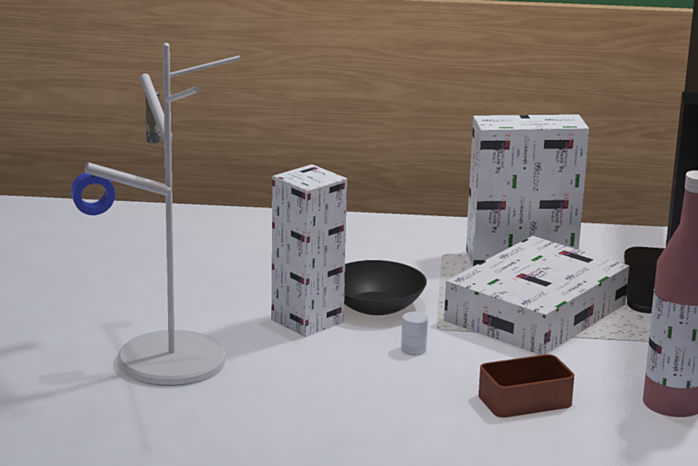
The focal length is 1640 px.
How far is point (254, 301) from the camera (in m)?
2.29
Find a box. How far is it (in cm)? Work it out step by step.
Position in the image: (525, 181)
Edge pixels: (469, 187), (583, 193)
Size in pixels = sqrt((583 - 469)^2 + (193 - 187)^2) = 114 px
Physical size ≈ 16.5 cm
Depth = focal length * physical size / size in pixels = 1640 * 16.5 / 114 = 237.4 cm
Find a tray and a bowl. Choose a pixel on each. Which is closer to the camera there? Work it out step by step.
Tray: pixel (526, 385), depth ≈ 199.0 cm
Bowl: pixel (381, 286), depth ≈ 232.2 cm
Depths: 199.0 < 232.2
Closer: tray
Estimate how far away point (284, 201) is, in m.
2.15
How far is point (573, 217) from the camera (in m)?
2.40
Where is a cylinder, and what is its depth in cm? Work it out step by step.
Position in the image: (414, 333)
Edge pixels: (413, 355), (415, 312)
Size in pixels = sqrt((415 - 413)^2 + (355 - 312)^2) = 43 px
Physical size ≈ 5.6 cm
Depth = focal length * physical size / size in pixels = 1640 * 5.6 / 43 = 213.6 cm
